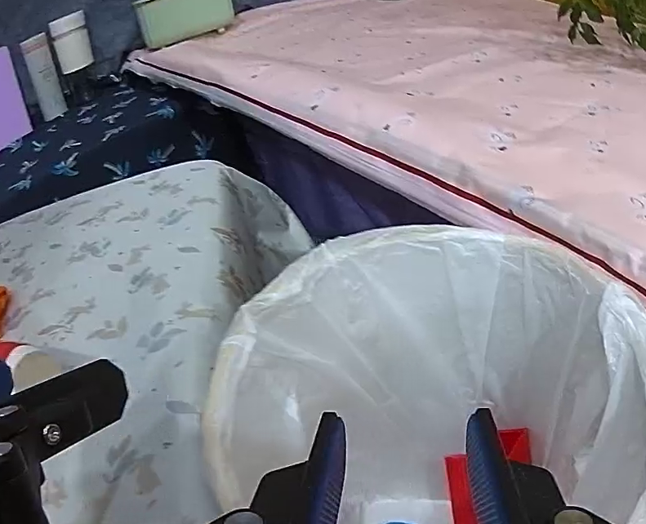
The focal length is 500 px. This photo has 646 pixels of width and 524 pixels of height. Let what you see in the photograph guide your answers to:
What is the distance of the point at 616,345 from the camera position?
23.5 centimetres

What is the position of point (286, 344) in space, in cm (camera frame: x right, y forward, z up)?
(-2.3, 31.2, -5.1)

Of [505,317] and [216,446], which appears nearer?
[216,446]

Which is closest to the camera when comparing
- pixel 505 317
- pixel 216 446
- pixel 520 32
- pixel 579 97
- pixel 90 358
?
pixel 216 446

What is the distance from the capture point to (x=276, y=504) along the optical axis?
85 mm

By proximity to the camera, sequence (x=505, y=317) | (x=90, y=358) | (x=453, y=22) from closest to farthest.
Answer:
1. (x=90, y=358)
2. (x=505, y=317)
3. (x=453, y=22)

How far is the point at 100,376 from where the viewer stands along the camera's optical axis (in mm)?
134

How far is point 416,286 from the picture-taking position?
0.347 meters

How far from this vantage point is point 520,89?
1.551 feet

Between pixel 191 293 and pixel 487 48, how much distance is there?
49.7 cm

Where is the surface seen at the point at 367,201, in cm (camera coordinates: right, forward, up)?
(6.4, 72.6, 8.8)

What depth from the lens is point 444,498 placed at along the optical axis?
400mm

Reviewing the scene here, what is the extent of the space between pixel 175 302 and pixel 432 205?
0.196m

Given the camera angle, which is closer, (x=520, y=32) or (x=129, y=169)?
(x=520, y=32)

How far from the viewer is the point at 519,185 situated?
12.38 inches

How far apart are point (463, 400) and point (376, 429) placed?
7.7 centimetres

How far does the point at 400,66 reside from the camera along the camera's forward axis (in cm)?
56.5

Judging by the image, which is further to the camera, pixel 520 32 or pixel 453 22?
pixel 453 22

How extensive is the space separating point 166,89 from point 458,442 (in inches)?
32.55

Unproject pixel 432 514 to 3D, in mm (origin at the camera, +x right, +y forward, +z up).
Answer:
(90, 395, -220)

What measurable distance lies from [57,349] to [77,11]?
2.974 ft

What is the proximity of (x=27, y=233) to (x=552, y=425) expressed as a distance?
52.9cm

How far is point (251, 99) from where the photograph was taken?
555 mm
